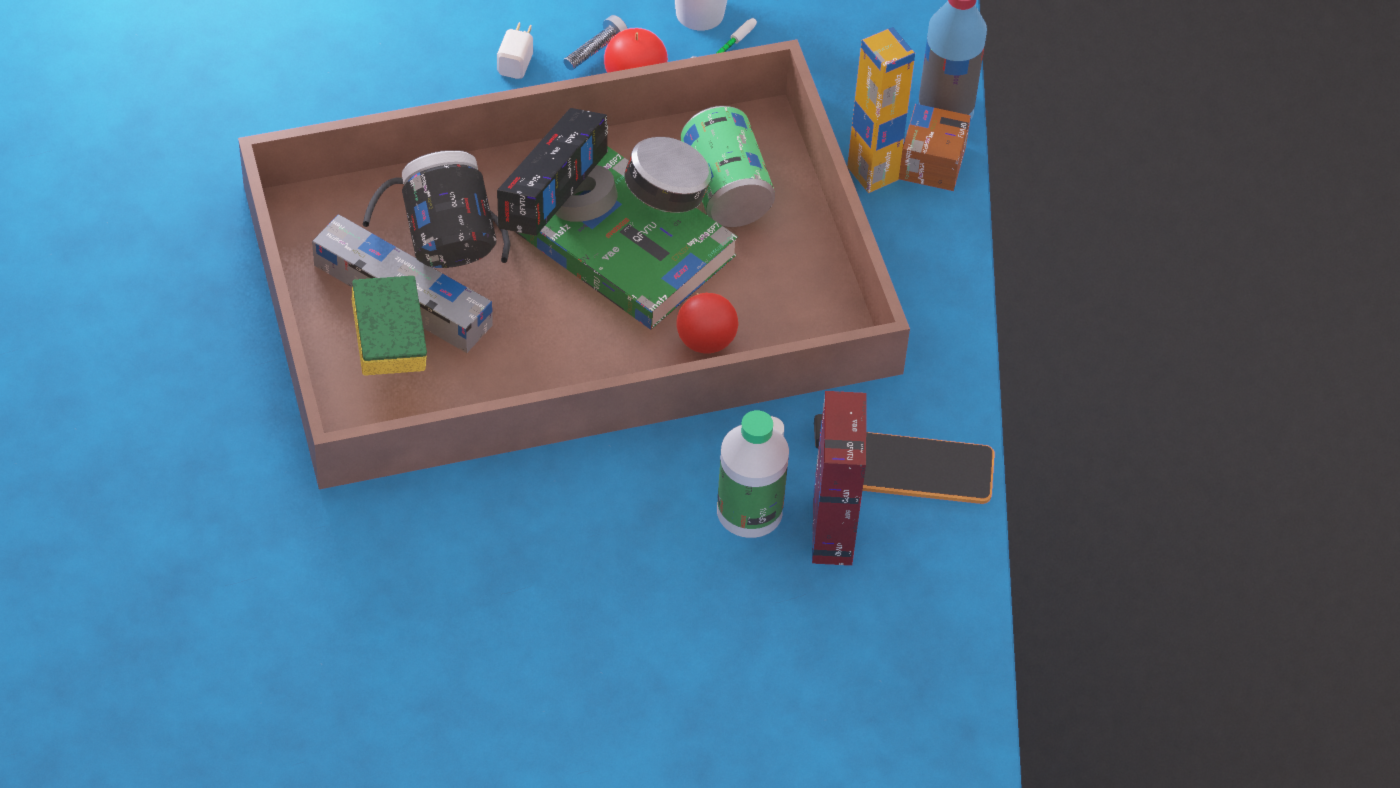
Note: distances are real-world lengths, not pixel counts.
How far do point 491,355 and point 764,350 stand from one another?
0.931 ft

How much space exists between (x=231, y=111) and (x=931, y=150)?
2.445ft

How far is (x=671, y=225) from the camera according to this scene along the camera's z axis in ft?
11.091

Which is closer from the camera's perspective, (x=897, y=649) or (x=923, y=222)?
(x=897, y=649)

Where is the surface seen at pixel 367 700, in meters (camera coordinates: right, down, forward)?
(-0.311, 0.287, 3.066)

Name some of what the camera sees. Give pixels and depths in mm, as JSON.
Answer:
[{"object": "box", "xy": [880, 109], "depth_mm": 3354}, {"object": "plug", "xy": [515, 53], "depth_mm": 3511}]

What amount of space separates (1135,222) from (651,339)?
43.70 inches

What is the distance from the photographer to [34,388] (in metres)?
3.266

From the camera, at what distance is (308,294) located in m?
3.347

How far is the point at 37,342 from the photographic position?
3301mm

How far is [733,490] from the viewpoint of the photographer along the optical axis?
123.60 inches

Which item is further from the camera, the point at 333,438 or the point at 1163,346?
the point at 1163,346

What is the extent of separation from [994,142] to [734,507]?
128.4 centimetres

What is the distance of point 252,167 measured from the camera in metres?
3.351

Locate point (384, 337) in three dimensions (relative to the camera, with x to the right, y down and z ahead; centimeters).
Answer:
(-31.0, -5.6, 322.7)

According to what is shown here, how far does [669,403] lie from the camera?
325.0 cm

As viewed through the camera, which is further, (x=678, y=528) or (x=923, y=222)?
(x=923, y=222)

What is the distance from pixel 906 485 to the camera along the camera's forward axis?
3227 millimetres
